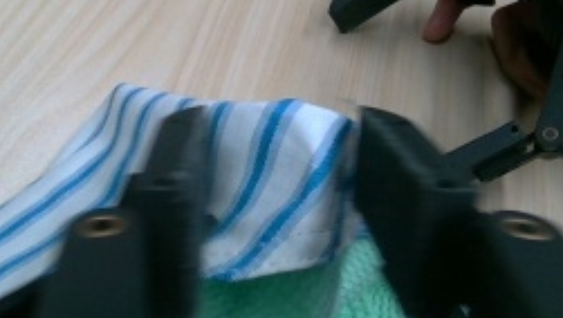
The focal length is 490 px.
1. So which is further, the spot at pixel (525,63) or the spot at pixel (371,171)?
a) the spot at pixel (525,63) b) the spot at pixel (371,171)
a)
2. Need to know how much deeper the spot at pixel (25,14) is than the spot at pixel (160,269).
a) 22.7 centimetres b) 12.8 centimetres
b)
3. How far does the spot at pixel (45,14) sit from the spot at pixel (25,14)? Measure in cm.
0.8 centimetres
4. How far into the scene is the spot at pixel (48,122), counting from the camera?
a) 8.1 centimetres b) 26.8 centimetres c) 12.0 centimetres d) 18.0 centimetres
d)
